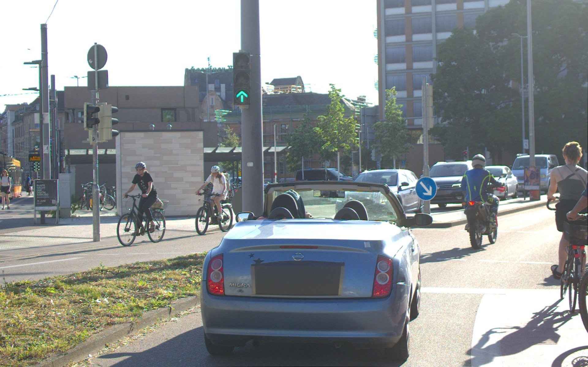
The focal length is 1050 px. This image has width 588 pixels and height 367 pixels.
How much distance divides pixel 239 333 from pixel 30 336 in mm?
2060

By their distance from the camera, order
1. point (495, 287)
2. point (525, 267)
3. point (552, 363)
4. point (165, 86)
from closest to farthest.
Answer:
point (552, 363), point (495, 287), point (525, 267), point (165, 86)

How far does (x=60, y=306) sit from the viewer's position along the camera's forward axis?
1044 cm

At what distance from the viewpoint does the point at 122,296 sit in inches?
445

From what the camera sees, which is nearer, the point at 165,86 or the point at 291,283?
the point at 291,283

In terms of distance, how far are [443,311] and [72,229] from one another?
17586 millimetres

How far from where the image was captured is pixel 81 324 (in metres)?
9.49

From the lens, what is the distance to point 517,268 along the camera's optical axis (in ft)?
52.2

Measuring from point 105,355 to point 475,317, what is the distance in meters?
4.07

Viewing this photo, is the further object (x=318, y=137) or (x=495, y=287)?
(x=318, y=137)

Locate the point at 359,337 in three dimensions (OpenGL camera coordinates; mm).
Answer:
(493, -1147, -7650)

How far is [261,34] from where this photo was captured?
53.1 feet

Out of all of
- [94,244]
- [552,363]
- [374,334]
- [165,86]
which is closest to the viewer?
[374,334]

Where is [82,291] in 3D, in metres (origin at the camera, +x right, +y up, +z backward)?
(-2.29, -1.22, -11.48)

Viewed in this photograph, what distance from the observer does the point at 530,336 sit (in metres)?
9.62

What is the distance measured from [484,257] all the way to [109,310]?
8.91m

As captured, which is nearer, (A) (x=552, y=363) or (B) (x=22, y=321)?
(A) (x=552, y=363)

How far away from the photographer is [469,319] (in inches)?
425

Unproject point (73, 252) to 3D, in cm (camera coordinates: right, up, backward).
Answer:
(-438, -144, -2107)

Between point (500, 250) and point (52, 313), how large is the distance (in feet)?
35.6

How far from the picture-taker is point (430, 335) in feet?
32.4

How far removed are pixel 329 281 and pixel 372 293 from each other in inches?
13.6

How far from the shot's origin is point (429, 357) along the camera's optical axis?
329 inches
